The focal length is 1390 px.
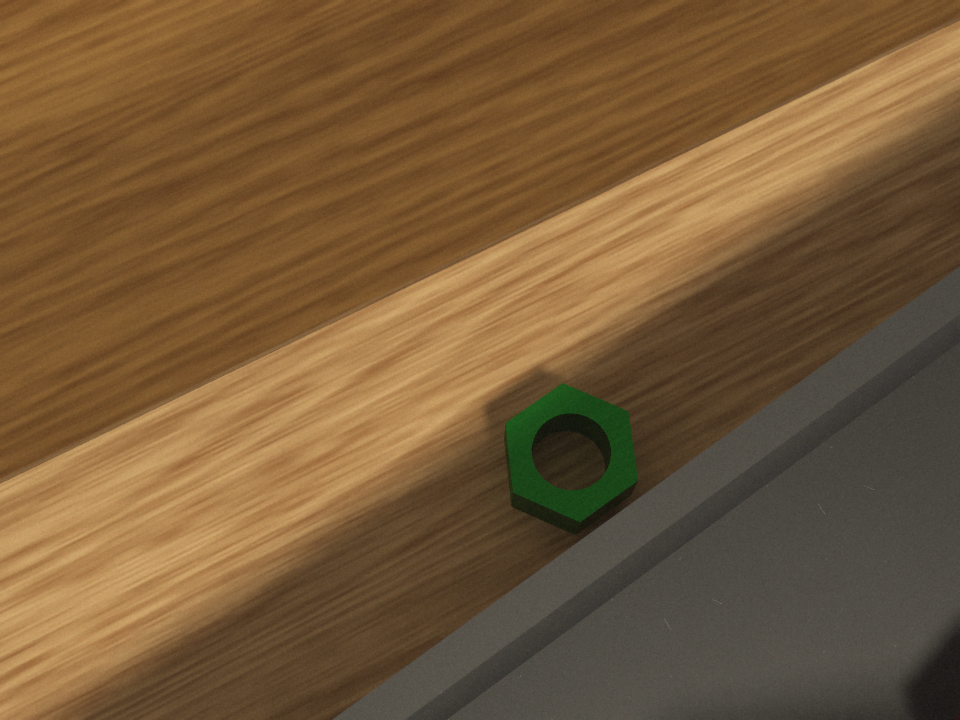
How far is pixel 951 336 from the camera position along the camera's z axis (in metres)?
0.347

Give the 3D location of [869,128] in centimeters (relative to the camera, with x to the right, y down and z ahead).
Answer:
(11.3, -6.7, 40.6)

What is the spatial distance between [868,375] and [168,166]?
1050mm

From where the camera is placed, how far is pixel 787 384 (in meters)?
0.381

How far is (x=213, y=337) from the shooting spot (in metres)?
1.218

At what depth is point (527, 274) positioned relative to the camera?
1.283 feet

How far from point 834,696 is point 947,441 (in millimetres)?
76

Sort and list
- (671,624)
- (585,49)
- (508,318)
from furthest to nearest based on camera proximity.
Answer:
(585,49) → (508,318) → (671,624)

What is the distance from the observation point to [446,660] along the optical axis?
28.3 centimetres

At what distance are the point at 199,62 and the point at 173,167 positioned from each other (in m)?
0.110

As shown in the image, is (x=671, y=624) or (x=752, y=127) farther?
(x=752, y=127)

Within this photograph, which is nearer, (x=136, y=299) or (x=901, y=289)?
(x=901, y=289)

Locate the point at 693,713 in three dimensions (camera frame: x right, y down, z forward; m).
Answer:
(0.054, 0.089, 0.350)

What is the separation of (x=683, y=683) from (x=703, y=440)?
6.5 cm

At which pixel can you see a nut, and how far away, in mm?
[588,423], 365 mm

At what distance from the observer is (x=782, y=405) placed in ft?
0.988

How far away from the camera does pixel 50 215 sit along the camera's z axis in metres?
1.254

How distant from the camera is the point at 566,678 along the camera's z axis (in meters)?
0.353
